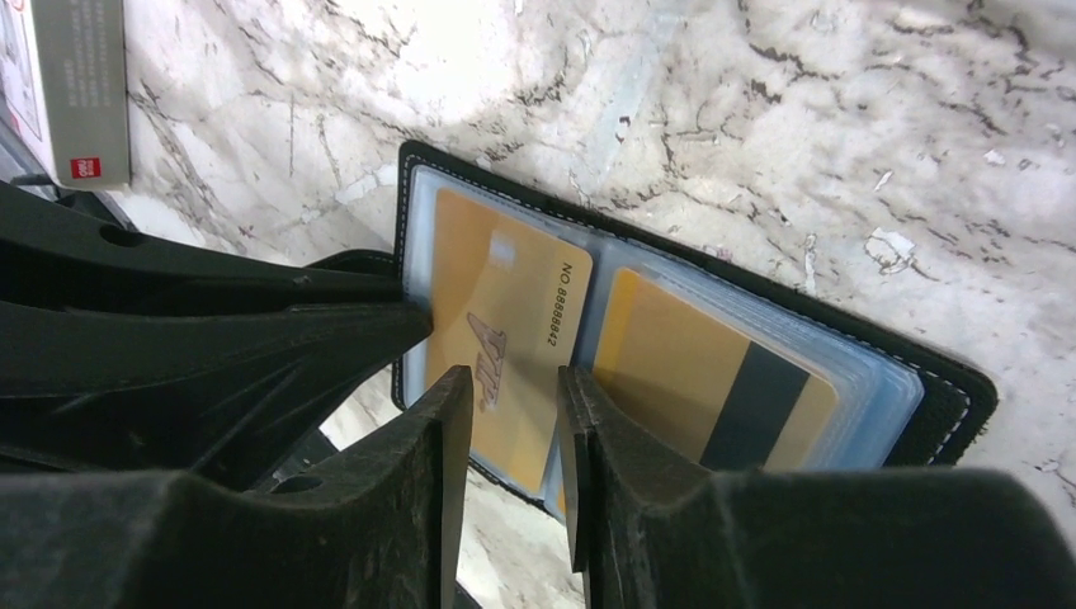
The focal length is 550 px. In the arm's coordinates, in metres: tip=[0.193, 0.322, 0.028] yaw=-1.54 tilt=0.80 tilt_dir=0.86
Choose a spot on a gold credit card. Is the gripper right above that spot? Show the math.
Gold credit card: pixel (509, 279)
Spot straight below the gripper: (537, 363)
Gap right in the image ≈ -0.009 m
Gap up in the image ≈ 0.023 m
Image right, in the arm's axes = (cos(yaw), sin(yaw)) = (cos(-1.54), sin(-1.54)) = (0.031, -1.000)
Image up, in the arm's axes = (-sin(yaw), cos(yaw)) = (1.000, 0.031)
Move = gap right * image right + gap up * image up = -0.009 * (0.031, -1.000) + 0.023 * (1.000, 0.031) = (0.023, 0.010) m
Goal = tip + move = (0.193, 0.322) + (0.023, 0.010) = (0.216, 0.332) m
Length of the move = sqrt(0.023^2 + 0.010^2) = 0.025 m
Lined up (within 0.02 m)? 0.025 >= 0.02, so no
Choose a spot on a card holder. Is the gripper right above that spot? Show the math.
Card holder: pixel (902, 402)
Spot straight below the gripper: (537, 363)
Gap right in the image ≈ 0.087 m
Gap up in the image ≈ 0.016 m (as if seen from straight overhead; perspective puts the point's pixel below the landing spot)
Image right, in the arm's axes = (cos(yaw), sin(yaw)) = (cos(-1.54), sin(-1.54)) = (0.031, -1.000)
Image up, in the arm's axes = (-sin(yaw), cos(yaw)) = (1.000, 0.031)
Move = gap right * image right + gap up * image up = 0.087 * (0.031, -1.000) + 0.016 * (1.000, 0.031) = (0.019, -0.087) m
Goal = tip + move = (0.193, 0.322) + (0.019, -0.087) = (0.212, 0.235) m
Length of the move = sqrt(0.019^2 + (-0.087)^2) = 0.089 m
Lined up (within 0.02 m)? 0.089 >= 0.02, so no
